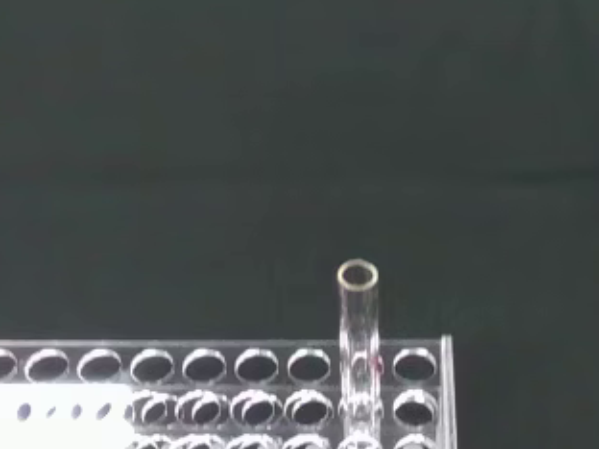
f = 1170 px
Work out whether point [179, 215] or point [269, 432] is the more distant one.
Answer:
point [179, 215]
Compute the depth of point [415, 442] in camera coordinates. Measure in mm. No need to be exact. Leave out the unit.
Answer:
519
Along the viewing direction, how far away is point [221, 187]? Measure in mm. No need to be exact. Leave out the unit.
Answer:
732
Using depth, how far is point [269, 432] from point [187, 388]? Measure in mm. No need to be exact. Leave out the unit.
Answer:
44
